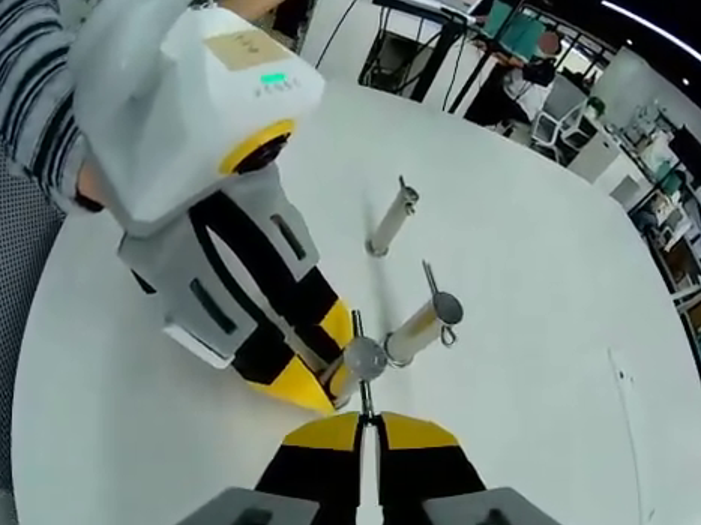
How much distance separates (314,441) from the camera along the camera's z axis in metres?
0.082

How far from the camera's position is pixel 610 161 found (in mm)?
2164

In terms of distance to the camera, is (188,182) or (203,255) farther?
(203,255)

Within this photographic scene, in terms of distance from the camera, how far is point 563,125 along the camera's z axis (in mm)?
2386

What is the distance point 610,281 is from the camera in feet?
1.284

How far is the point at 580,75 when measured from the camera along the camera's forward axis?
364.1 centimetres

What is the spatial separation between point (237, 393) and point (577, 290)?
0.397 m

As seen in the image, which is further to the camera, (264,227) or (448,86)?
(448,86)

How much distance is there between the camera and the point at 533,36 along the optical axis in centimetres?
106.7

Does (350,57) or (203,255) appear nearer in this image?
(203,255)

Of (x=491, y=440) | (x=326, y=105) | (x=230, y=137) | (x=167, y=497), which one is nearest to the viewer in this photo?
(x=230, y=137)

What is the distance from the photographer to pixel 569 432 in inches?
8.11

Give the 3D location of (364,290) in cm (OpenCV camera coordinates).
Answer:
(1.0, 2.0, 22.7)

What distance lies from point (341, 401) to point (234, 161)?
0.132 meters

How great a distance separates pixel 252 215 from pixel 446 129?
1.363ft

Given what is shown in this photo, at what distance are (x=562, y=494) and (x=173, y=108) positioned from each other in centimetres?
34.0

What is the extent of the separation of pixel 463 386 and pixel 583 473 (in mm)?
173

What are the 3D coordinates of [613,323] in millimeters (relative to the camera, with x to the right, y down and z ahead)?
(373, 82, 328)

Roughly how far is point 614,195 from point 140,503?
154.34 inches

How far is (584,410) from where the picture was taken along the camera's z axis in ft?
0.742

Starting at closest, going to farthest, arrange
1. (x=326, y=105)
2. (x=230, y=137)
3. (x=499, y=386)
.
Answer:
(x=230, y=137) → (x=499, y=386) → (x=326, y=105)

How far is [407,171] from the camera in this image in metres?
0.338

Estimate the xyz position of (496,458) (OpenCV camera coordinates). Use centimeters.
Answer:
(10.5, 14.0, 17.8)
